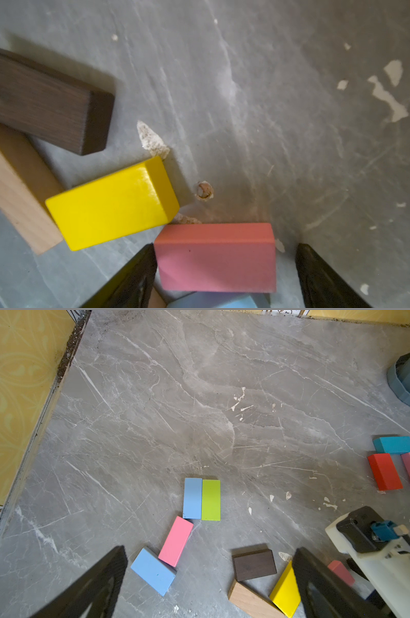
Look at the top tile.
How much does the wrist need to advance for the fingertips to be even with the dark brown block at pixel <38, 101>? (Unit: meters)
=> About 0.015 m.
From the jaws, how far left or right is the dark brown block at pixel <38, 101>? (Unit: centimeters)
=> Around 8.3 cm left.
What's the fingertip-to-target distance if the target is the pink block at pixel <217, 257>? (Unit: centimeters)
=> Looks like 1.0 cm.
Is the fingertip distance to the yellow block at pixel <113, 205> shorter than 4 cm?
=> no
